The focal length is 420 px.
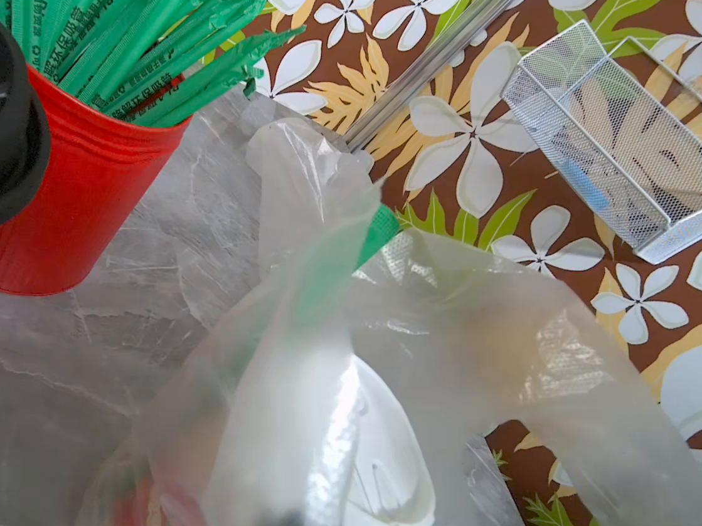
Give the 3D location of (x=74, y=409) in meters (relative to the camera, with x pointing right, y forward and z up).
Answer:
(-0.176, 0.238, -0.087)

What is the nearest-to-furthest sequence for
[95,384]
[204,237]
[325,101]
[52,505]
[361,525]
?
[361,525] < [52,505] < [95,384] < [204,237] < [325,101]

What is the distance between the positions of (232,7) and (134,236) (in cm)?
19.7

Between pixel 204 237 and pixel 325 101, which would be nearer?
pixel 204 237

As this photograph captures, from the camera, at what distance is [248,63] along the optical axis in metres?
0.214

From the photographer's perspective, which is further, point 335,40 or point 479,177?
point 479,177

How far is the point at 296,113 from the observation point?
0.758 m

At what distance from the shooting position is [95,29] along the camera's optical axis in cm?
21.9

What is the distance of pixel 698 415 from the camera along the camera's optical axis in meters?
0.578

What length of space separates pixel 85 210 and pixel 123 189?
2.4 cm

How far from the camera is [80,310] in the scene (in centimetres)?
27.5

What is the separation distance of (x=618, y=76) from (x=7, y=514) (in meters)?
0.810

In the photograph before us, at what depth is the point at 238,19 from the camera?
24.0 cm

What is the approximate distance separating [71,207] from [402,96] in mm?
739

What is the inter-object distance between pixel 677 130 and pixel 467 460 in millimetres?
476

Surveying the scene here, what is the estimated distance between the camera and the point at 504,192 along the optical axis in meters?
0.744

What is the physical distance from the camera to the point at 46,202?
0.201 metres

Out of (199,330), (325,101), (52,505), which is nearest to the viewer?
(52,505)

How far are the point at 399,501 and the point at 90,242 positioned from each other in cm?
22.4

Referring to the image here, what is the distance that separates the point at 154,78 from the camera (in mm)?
241

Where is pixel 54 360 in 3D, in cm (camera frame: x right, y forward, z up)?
(-19.3, 24.4, -5.9)

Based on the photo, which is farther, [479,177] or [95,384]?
[479,177]

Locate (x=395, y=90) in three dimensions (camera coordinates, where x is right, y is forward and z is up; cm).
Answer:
(7.6, 85.5, 30.3)
